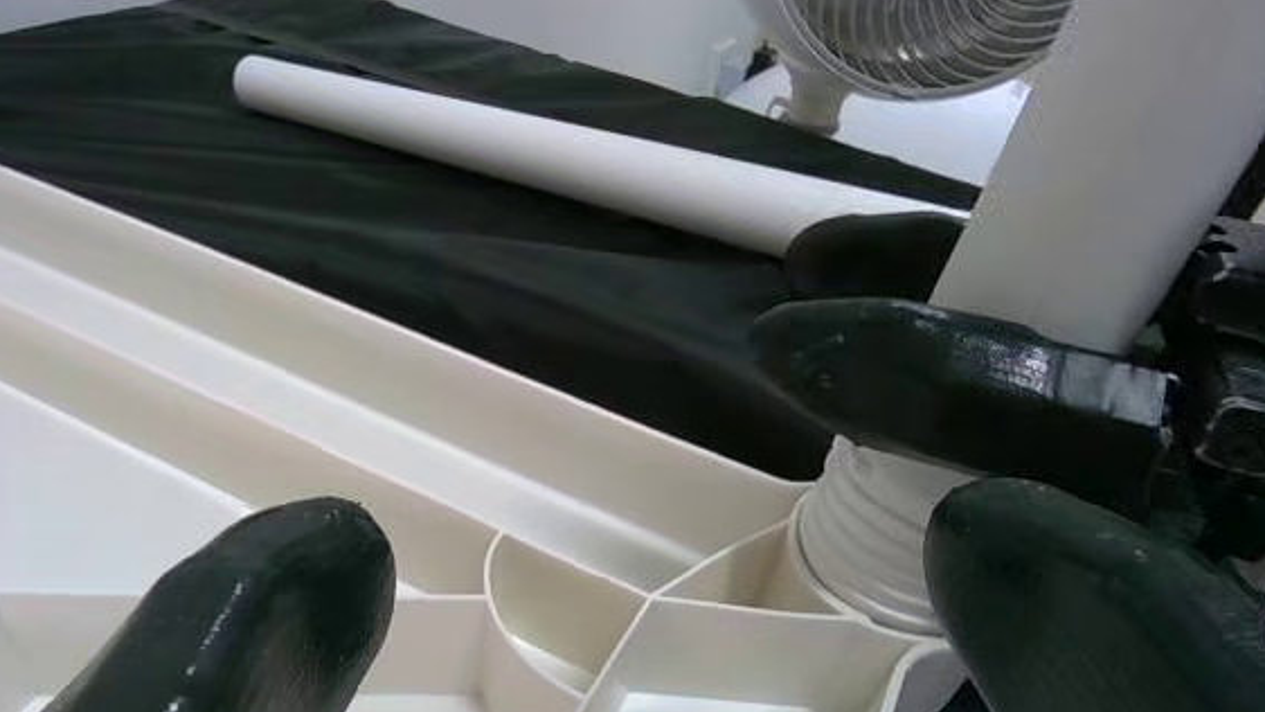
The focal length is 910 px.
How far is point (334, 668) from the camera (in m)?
0.086
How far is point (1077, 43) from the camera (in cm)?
14.2
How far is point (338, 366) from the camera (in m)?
0.253
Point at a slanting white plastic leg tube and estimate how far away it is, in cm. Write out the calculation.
Pixel: (741, 203)
Edge pixels: (585, 201), (601, 131)
Size in the image = √((601 - 585)² + (201 - 131)²) = 72 px
Actual size ≈ 3.2 cm
Distance = focal length · actual size / size in the image = 910 · 3.2 / 72 = 40.4 cm
